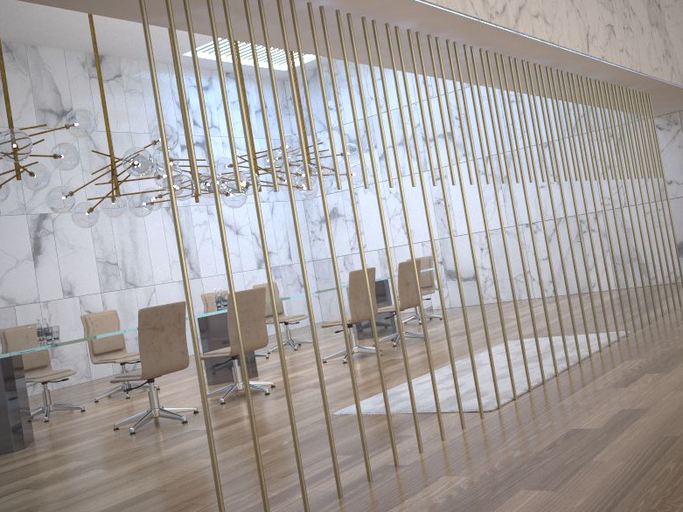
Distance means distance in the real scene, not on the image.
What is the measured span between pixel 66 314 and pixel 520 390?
25.8 ft

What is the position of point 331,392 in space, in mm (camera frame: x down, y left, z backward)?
(1185, 82, -6759)

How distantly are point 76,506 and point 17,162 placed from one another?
154 inches

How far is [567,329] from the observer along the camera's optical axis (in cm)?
828

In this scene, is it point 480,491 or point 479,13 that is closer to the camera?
point 480,491

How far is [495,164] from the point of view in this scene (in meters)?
13.1

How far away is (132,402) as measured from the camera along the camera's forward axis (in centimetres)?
834

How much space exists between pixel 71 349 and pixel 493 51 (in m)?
7.96

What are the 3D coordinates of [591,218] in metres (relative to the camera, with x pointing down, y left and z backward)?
(-0.59, -3.95, -12.16)

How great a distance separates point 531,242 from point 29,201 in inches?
307

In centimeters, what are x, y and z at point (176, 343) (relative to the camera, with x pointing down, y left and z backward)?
(75, 140, -665)

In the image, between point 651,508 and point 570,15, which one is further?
point 570,15

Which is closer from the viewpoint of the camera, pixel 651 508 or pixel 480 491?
pixel 651 508

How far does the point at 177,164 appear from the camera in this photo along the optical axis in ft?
25.5

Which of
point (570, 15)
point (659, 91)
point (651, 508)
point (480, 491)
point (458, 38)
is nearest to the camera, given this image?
point (651, 508)

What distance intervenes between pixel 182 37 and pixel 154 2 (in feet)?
28.7

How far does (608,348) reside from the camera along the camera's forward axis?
6644 millimetres

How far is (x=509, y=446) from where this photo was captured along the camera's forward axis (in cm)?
406

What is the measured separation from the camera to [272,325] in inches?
573

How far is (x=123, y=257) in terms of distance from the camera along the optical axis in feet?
40.0

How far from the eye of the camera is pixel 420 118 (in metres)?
13.9

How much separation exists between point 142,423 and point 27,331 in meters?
2.73

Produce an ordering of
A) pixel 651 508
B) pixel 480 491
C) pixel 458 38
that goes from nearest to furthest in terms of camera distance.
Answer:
pixel 651 508 → pixel 480 491 → pixel 458 38
